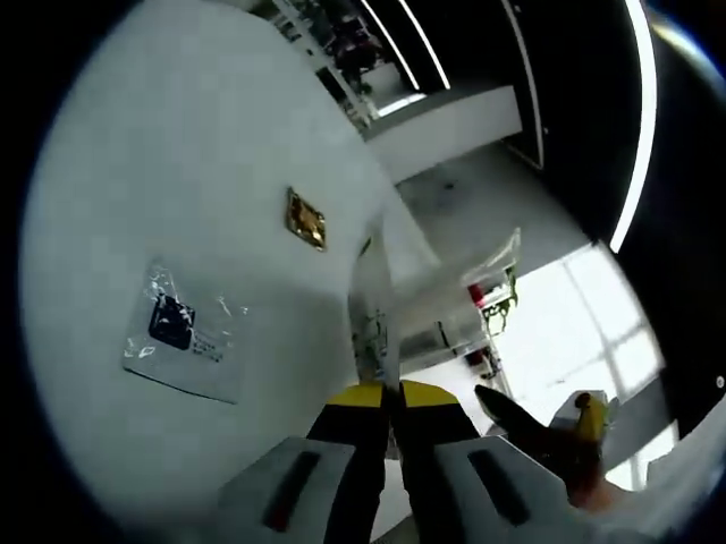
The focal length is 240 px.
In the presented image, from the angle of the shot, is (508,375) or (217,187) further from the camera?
(508,375)

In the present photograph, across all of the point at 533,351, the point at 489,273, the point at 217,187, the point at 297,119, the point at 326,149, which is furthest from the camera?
the point at 533,351

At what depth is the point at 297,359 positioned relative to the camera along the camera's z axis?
0.494 ft

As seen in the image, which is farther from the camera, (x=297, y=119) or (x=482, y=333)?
(x=297, y=119)

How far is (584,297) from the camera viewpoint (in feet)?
5.920

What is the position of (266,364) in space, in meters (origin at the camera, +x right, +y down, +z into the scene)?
(-0.072, 0.051, 0.124)

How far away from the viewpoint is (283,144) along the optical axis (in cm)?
25.0

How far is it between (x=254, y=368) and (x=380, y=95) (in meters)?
5.648

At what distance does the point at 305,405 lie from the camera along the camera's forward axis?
5.34 inches

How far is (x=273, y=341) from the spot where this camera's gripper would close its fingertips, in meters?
0.071

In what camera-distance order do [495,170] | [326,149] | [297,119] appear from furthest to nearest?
1. [495,170]
2. [326,149]
3. [297,119]

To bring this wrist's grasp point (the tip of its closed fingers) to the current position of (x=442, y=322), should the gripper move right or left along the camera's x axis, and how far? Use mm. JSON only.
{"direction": "right", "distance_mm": 55}

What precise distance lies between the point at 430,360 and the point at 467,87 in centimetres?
311.8

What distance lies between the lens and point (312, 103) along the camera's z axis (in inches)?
18.04

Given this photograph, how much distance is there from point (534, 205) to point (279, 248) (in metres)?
3.105

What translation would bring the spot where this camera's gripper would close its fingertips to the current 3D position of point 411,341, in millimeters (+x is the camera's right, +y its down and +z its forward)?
(26, 8, 95)

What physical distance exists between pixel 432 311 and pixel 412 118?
103.35 inches

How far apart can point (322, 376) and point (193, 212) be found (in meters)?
0.146

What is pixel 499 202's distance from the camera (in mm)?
2687

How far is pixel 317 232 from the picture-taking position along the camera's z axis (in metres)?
0.247

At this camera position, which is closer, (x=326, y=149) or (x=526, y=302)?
(x=326, y=149)

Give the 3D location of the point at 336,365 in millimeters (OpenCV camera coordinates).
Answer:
(-41, 72, 187)

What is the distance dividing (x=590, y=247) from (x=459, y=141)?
1958 millimetres

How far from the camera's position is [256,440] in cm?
9.1

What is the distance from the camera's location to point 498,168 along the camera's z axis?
2901 millimetres

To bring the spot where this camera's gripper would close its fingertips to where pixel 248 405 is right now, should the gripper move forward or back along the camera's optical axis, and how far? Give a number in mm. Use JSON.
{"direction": "back", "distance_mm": 25}

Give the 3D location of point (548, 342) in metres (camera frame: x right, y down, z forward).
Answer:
(1.535, 0.603, 1.839)
